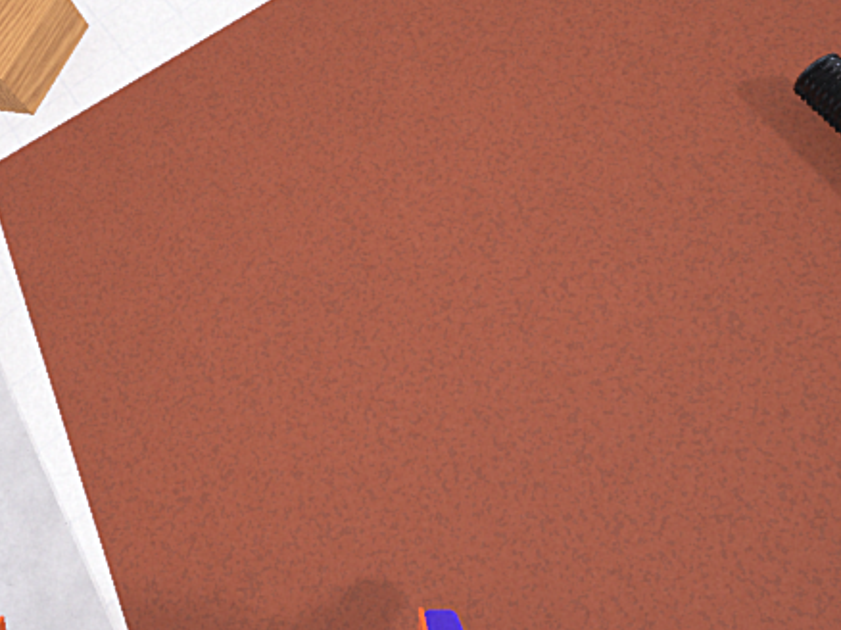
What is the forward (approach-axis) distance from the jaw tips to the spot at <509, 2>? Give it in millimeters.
122 millimeters.
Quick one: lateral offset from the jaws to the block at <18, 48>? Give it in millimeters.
84 millimeters left.
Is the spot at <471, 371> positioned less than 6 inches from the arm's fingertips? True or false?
True.
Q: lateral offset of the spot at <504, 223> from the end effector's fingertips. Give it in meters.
0.069 meters right.
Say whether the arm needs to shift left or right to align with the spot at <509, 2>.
Right.
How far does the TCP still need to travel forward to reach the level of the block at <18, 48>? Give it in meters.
0.148 meters.
